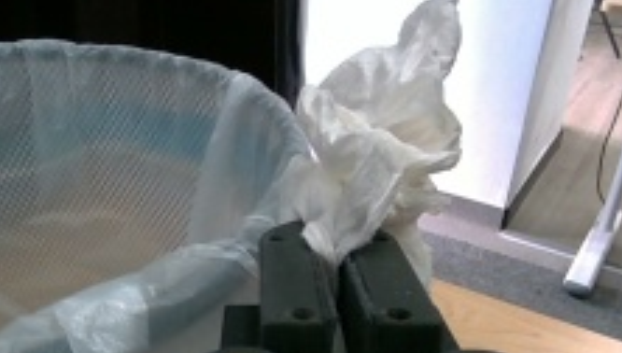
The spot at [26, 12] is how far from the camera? about 142.0 cm
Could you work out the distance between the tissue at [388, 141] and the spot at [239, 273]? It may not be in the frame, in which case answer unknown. about 4.2 cm
